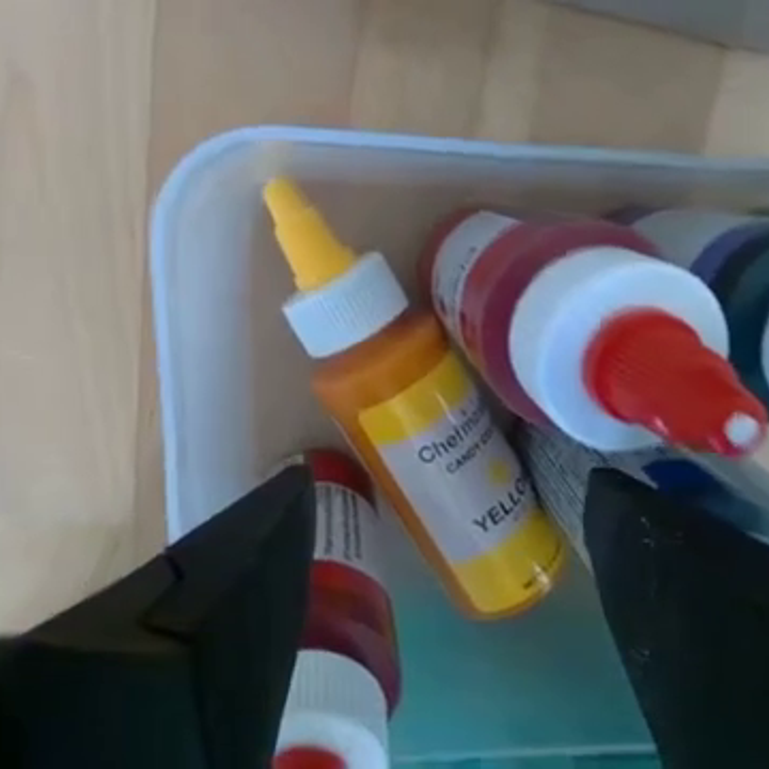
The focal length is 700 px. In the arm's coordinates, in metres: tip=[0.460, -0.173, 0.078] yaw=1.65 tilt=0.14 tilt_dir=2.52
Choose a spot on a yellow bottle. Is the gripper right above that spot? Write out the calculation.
Yellow bottle: pixel (428, 462)
Going straight down, the gripper lands at: (419, 405)
Error right in the image ≈ 0.002 m
Error up in the image ≈ -0.014 m
Image right, in the arm's axes = (cos(yaw), sin(yaw)) = (cos(1.65), sin(1.65)) = (-0.079, 0.997)
Image up, in the arm's axes = (-sin(yaw), cos(yaw)) = (-0.997, -0.079)
Move = error right · image right + error up · image up = 0.002 · (-0.079, 0.997) + (-0.014) · (-0.997, -0.079) = (0.014, 0.003) m
Target = tip + move = (0.460, -0.173) + (0.014, 0.003) = (0.474, -0.170) m
Length of the move = √(0.014² + 0.003²) = 0.014 m
Lined up (within 0.02 m)? 0.014 < 0.02, so yes
